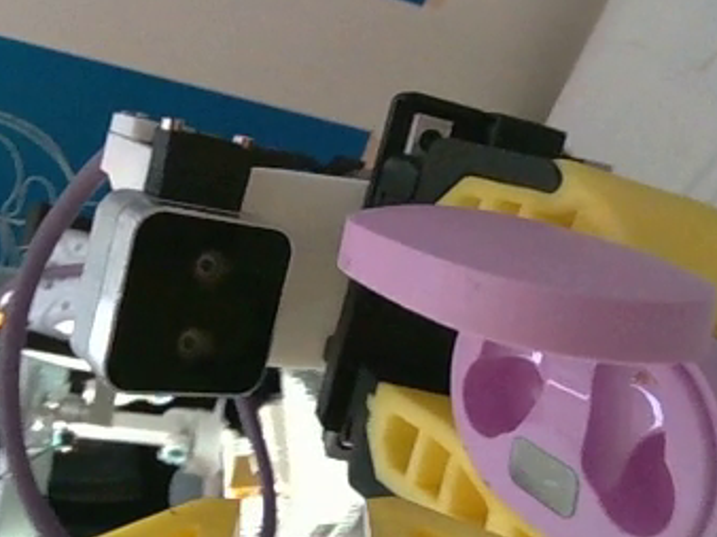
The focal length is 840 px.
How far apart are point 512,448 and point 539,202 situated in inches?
1.79

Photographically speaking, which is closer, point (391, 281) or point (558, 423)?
point (391, 281)

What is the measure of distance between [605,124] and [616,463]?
1.860ft

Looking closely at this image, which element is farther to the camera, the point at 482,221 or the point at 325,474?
the point at 325,474

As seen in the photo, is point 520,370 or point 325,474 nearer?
point 520,370

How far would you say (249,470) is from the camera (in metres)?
1.07

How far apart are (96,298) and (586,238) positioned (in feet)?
0.34

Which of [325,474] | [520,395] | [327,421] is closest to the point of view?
[520,395]

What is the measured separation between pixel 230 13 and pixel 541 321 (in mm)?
646

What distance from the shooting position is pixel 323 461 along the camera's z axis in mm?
882

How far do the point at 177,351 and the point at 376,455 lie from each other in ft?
0.16

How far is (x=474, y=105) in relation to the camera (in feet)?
2.56

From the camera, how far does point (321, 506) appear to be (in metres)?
0.89

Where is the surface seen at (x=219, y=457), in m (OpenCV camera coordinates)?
(-0.231, 0.311, 1.375)

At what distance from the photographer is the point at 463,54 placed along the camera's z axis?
2.457 ft

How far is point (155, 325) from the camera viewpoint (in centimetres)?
17.7

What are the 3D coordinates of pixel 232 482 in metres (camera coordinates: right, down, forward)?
(-0.164, 0.276, 1.077)

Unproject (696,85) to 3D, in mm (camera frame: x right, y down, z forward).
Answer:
(225, -122, 567)

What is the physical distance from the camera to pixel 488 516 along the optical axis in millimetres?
154

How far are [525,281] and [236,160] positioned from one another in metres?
0.11

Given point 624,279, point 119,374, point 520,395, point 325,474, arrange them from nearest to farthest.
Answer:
point 624,279, point 520,395, point 119,374, point 325,474

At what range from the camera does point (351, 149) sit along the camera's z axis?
78.7 cm

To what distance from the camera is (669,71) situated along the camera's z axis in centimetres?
59.8
